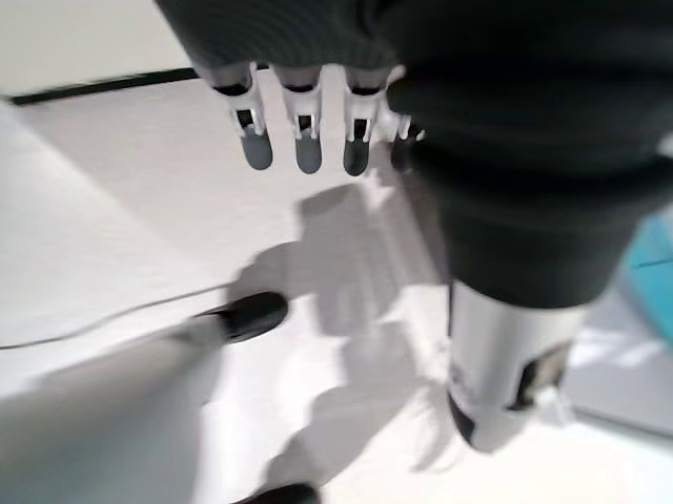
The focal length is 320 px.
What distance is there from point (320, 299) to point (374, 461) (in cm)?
30.9

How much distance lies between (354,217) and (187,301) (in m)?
0.35

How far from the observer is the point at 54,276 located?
0.55 m

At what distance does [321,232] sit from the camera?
2.108 ft

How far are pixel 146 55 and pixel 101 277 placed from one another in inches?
16.13

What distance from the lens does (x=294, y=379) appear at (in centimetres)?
58.5

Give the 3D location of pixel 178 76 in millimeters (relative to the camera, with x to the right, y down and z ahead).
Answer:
(-300, -392, 657)

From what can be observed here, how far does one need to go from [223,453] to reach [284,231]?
40.6 centimetres

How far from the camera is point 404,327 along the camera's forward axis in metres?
0.64

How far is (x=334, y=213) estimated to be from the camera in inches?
25.65

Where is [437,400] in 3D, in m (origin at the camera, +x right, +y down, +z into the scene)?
(0.210, 0.246, 0.626)

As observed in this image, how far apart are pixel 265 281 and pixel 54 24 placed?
19.88 inches

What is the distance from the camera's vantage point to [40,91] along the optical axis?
610mm

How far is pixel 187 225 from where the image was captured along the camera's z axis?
60.9 cm

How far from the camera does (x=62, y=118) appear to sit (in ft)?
2.00

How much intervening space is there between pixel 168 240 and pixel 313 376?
0.36 metres

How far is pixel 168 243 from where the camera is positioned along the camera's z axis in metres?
0.60

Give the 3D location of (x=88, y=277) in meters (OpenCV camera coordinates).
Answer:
(-0.412, 0.008, 0.564)
